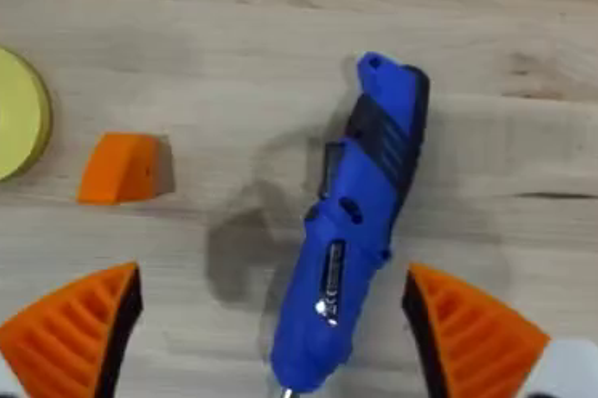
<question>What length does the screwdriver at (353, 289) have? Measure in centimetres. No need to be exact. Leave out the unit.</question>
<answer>20</answer>
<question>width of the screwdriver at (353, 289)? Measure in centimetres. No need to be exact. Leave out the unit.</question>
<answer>5</answer>
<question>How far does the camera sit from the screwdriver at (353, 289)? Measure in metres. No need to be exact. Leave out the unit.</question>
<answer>0.34</answer>
